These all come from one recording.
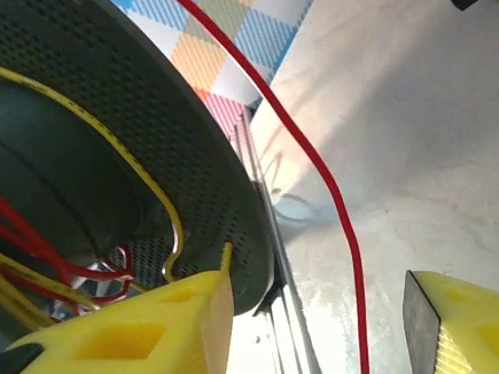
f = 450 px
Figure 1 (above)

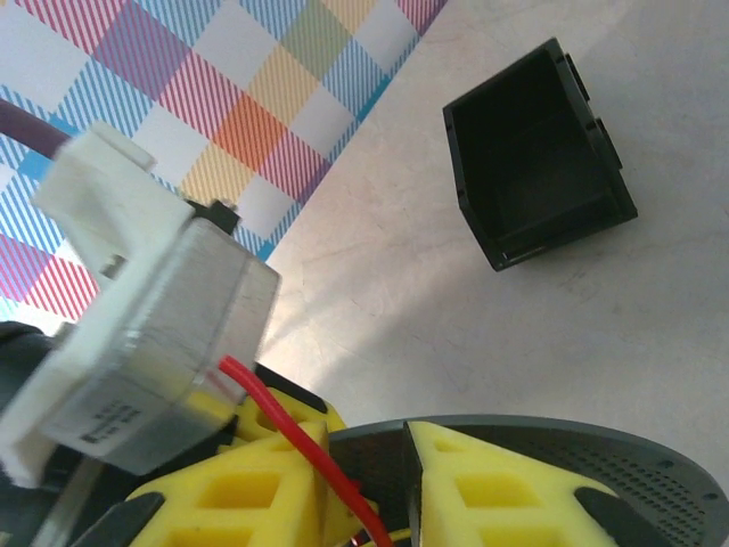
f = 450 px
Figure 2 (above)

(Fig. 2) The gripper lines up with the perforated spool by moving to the right.
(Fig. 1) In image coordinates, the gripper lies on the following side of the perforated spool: right.
